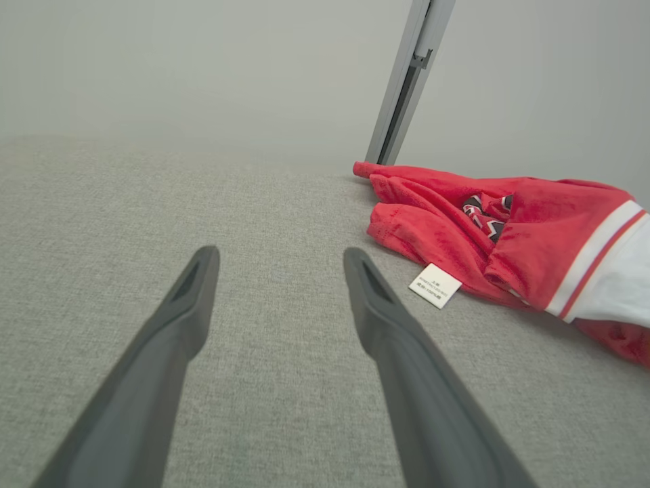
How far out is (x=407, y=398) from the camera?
6.7 centimetres

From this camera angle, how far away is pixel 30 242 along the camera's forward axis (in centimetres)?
20.7

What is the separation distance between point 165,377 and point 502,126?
823mm

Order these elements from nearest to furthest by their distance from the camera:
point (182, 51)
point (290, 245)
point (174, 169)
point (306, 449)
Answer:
point (306, 449) < point (290, 245) < point (174, 169) < point (182, 51)

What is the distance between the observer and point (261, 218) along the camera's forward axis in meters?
0.287

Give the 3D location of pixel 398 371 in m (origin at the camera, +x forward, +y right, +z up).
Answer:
(0.071, 0.015, -0.027)

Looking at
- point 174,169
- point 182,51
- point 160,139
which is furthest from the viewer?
point 160,139

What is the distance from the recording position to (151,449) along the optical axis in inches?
2.29

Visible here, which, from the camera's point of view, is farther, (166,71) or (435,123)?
(435,123)

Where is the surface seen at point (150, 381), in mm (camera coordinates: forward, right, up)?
(62, -34, -27)

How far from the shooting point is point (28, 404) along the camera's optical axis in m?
0.136

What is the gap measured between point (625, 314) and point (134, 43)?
749 millimetres

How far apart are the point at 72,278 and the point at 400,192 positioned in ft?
0.895

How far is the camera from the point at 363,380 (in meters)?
0.185

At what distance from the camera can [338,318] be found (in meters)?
0.214

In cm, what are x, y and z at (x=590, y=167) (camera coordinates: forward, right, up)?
(78.9, 59.9, 17.3)

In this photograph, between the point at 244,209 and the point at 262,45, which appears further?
the point at 262,45

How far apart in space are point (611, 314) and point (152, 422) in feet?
0.852

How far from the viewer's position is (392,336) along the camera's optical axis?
0.076 metres

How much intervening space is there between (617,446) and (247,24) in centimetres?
68.7

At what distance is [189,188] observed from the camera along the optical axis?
30.8cm

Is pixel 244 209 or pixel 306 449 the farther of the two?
pixel 244 209

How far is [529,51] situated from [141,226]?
75.0 centimetres
